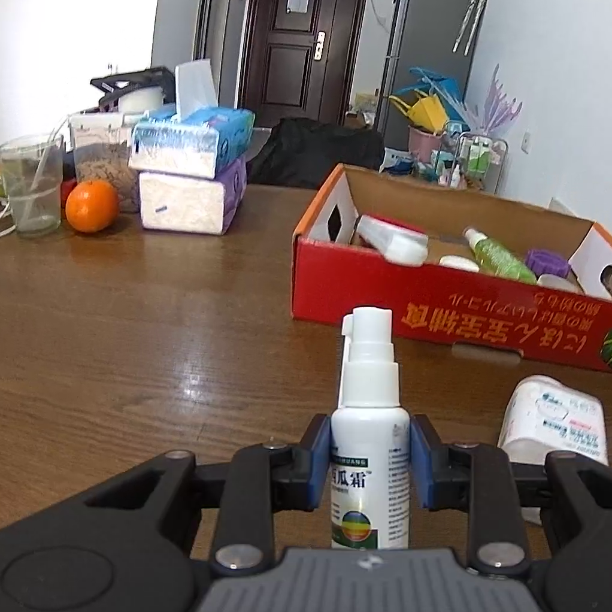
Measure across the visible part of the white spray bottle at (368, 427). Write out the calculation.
Physical span ≈ 2.4 cm
Edges: (332, 428), (409, 427)
Span in pixels = √((409 - 332)² + (428 - 427)²) = 77 px
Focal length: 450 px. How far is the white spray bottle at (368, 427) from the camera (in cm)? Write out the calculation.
Depth = focal length × physical span / span in pixels = 450 × 2.4 / 77 = 14.0 cm
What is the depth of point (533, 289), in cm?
31.7
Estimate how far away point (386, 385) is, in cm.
14.2
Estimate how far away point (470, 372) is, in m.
0.331
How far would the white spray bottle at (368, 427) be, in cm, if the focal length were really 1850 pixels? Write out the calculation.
Depth = focal length × physical span / span in pixels = 1850 × 2.4 / 77 = 57.7 cm
